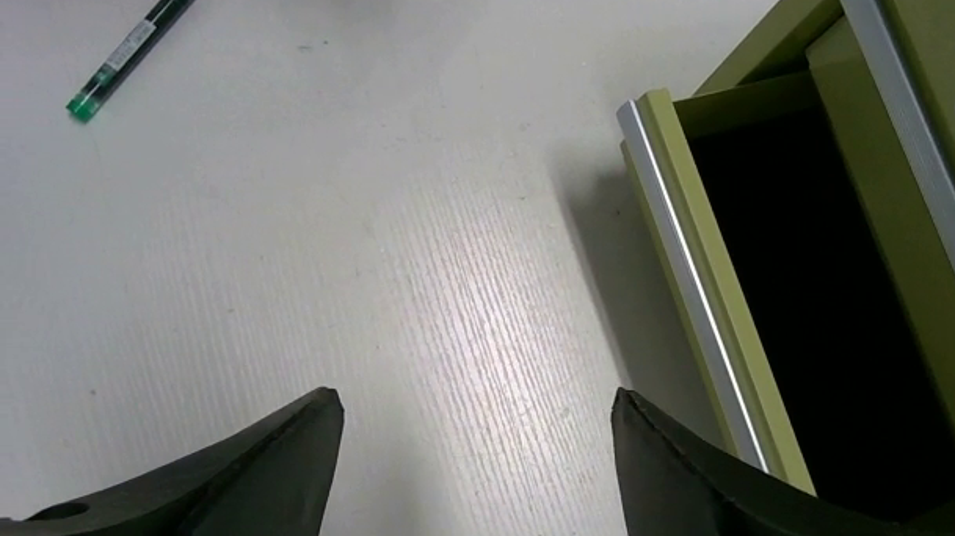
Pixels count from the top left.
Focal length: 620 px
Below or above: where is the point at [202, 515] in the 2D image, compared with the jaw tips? below
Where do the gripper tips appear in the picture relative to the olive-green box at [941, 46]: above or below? below
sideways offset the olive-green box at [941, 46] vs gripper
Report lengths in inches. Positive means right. 5.9
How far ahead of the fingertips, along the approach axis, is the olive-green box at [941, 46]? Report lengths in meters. 0.120
